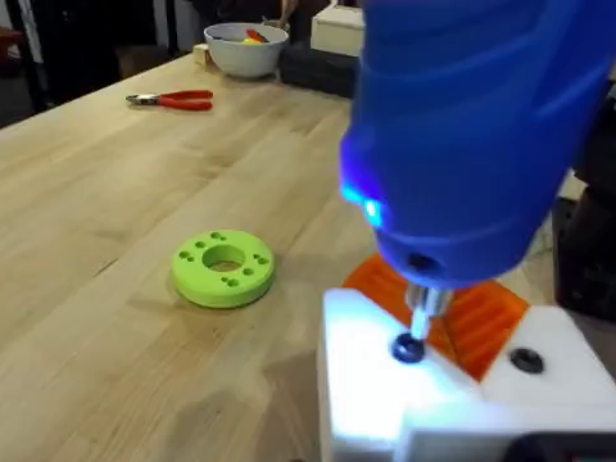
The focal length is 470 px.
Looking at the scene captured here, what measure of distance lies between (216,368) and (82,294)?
14.0cm

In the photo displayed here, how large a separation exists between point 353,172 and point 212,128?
620 mm

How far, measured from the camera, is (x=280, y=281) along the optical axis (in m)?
0.42

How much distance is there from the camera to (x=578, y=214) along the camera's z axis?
45.9cm

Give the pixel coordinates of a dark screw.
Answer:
(408, 348)

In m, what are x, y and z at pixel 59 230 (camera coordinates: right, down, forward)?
(-0.244, -0.001, 0.456)

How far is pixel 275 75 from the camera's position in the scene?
0.89 metres

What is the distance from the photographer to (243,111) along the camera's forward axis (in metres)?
0.74

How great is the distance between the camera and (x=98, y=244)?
44.4 cm

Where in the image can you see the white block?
[460, 398]

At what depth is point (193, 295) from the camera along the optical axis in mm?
380

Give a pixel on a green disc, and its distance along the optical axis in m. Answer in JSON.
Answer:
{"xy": [222, 267], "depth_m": 0.424}

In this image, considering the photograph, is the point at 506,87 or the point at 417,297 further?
the point at 417,297

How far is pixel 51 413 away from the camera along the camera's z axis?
0.983 ft

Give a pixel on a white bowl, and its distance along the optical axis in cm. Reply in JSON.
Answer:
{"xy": [244, 51], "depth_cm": 80.1}

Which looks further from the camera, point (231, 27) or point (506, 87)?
point (231, 27)

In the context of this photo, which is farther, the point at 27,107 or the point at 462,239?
the point at 27,107

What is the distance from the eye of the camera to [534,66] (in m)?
0.09

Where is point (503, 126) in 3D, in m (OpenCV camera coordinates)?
(0.038, -0.021, 0.093)

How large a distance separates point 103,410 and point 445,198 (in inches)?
11.38

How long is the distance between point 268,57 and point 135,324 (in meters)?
0.60
